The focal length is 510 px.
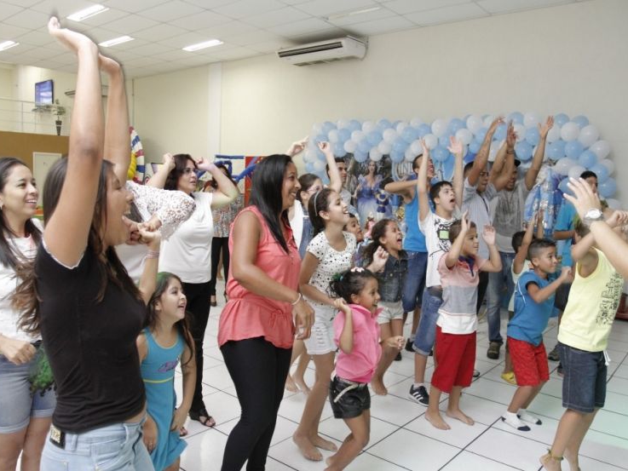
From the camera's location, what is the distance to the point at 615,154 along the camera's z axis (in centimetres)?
575

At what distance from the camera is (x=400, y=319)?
353cm

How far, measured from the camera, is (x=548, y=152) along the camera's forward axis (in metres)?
5.44

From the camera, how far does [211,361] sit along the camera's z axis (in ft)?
13.5

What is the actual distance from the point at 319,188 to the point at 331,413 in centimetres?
150

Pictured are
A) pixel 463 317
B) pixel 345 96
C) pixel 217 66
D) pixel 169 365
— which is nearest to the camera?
pixel 169 365

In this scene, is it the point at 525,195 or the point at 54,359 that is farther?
the point at 525,195

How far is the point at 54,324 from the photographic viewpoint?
1.10 meters

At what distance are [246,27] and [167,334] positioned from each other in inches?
254

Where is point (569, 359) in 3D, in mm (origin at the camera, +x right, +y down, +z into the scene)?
(1241, 604, 2478)

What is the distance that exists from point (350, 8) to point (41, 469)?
639 centimetres

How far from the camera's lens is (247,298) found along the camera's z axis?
1974mm

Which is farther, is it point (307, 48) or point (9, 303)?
point (307, 48)

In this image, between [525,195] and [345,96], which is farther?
[345,96]

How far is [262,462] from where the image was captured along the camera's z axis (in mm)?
2134

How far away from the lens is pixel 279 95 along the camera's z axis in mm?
9065

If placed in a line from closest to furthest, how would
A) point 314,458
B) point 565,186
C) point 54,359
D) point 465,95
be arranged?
point 54,359 < point 314,458 < point 565,186 < point 465,95

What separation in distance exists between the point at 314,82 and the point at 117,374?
25.8 feet

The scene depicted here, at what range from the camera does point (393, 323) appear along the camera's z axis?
3502 mm

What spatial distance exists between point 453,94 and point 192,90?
19.3 feet

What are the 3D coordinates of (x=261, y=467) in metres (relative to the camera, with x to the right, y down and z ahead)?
(-0.22, 0.97, 2.14)

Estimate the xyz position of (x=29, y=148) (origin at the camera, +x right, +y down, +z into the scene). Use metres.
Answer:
(-6.02, -1.84, 10.85)

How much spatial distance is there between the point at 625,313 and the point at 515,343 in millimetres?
3476
